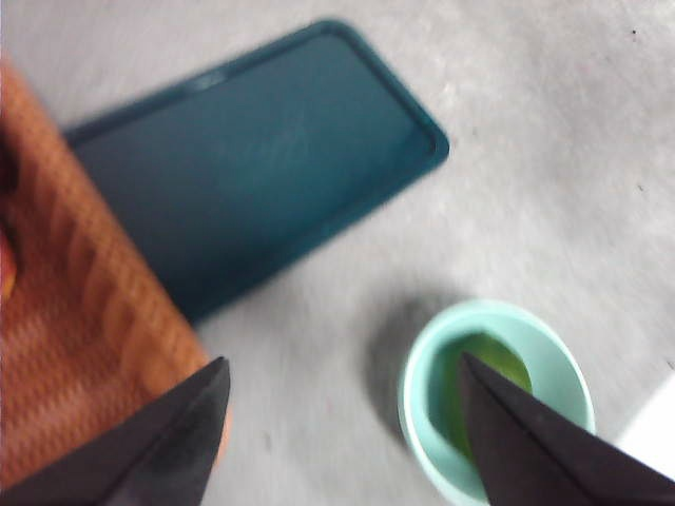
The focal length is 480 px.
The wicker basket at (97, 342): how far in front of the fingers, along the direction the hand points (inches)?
5.5

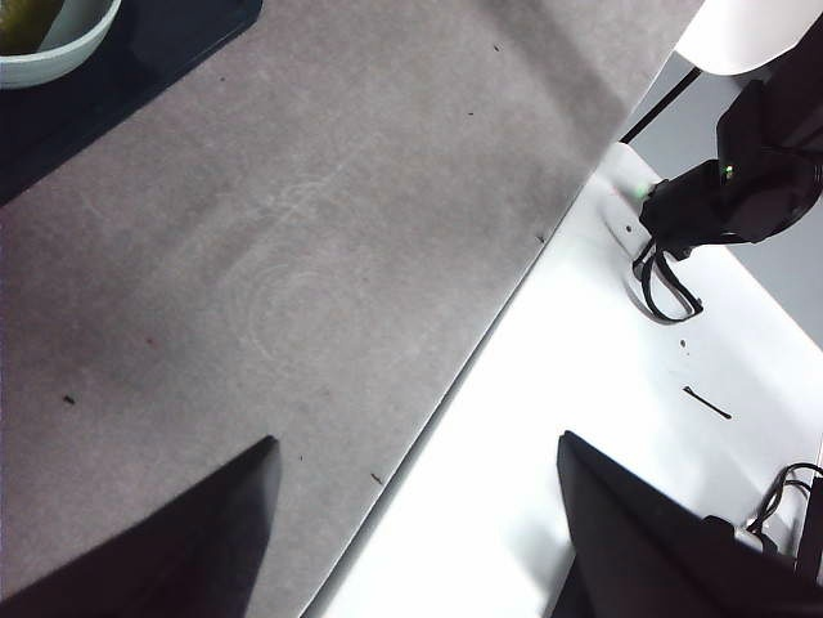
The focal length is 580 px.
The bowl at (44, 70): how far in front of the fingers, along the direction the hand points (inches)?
7.1

